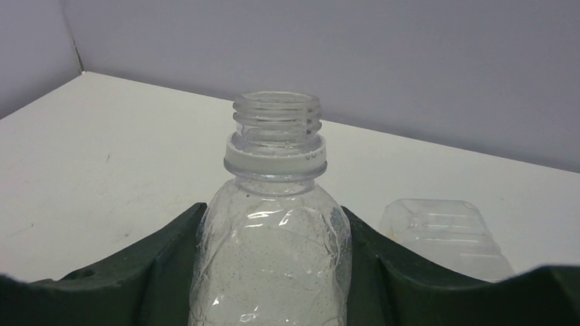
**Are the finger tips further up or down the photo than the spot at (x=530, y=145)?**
Down.

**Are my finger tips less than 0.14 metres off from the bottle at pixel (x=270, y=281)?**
Yes.

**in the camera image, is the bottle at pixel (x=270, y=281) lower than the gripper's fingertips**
Yes.

